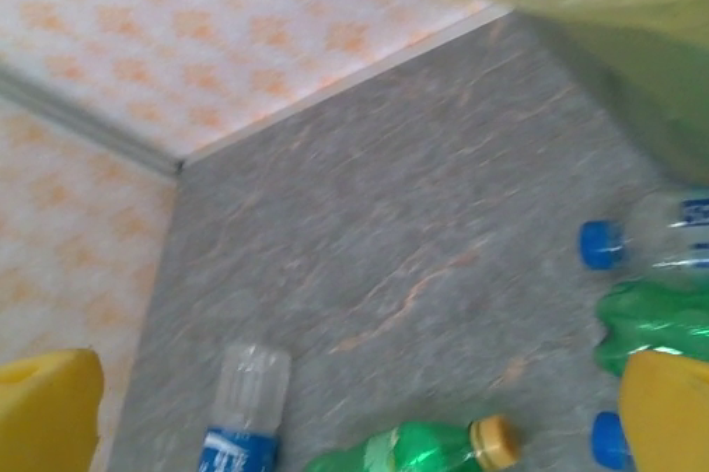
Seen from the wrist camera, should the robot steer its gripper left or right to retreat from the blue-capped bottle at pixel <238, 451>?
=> right
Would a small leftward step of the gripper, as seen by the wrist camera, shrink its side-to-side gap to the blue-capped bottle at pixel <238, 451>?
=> yes
